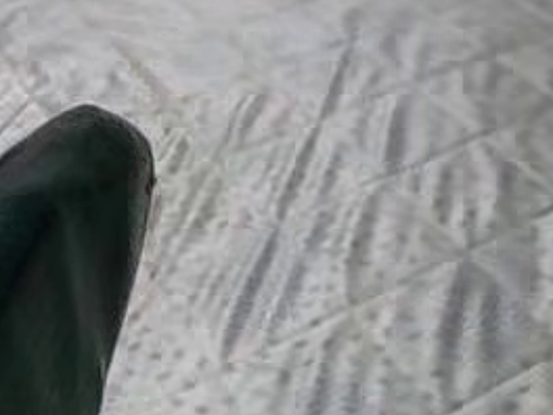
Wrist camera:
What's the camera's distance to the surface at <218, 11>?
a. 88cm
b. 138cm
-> a.
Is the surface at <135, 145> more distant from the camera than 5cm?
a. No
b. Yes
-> b.
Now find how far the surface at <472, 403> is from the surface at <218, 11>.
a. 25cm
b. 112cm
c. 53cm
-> c.
